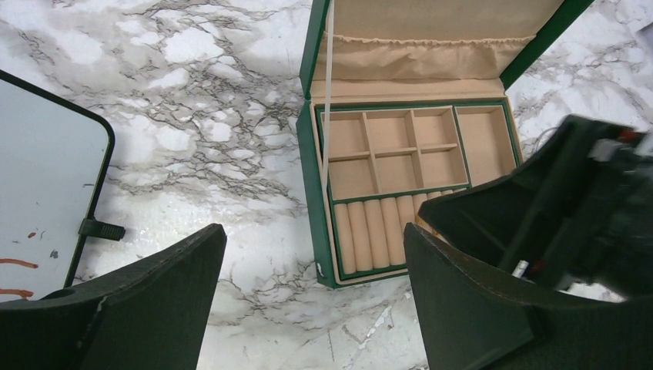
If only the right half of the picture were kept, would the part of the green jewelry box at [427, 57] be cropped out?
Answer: no
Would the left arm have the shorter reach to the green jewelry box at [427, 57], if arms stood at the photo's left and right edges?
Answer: no
